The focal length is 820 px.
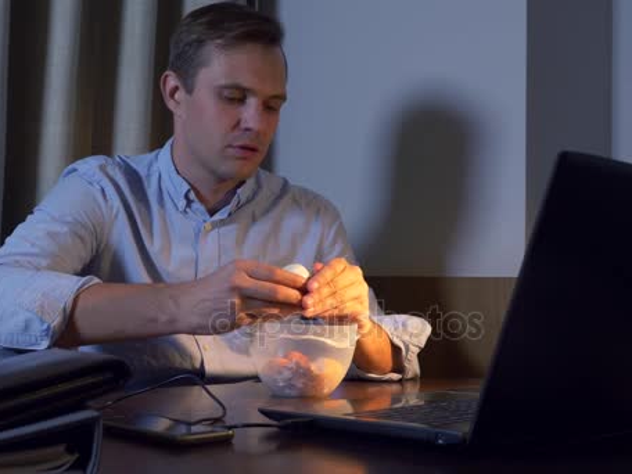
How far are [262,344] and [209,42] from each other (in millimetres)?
768

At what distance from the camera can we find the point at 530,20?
158 centimetres

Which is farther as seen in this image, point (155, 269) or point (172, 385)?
point (155, 269)

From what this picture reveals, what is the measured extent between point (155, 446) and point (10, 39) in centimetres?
130

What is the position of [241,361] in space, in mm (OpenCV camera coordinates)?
(-134, 224, 1494)

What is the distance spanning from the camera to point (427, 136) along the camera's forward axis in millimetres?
1749

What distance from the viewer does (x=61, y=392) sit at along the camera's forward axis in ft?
2.28

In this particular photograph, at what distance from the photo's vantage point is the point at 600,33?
5.71 feet

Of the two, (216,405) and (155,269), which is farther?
(155,269)

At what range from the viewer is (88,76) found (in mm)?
1879

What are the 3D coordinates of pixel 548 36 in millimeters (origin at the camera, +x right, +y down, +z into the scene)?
(462, -399, 1624)

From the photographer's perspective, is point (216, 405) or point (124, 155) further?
point (124, 155)

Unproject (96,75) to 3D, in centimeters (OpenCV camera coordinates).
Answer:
(-50, -37, 190)

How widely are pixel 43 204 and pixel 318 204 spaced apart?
1.81 ft

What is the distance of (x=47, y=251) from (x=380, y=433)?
85 cm

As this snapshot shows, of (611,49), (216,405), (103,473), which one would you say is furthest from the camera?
(611,49)

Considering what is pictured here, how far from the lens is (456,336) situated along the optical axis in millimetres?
1716

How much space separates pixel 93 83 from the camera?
1.89 meters

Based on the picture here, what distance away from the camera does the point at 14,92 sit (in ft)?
5.81

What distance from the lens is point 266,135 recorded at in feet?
5.15

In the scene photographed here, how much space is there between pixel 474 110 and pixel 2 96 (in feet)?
3.11

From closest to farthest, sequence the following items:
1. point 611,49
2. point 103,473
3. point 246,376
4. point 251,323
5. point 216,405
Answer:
point 103,473 < point 216,405 < point 251,323 < point 246,376 < point 611,49

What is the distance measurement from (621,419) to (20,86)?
145cm
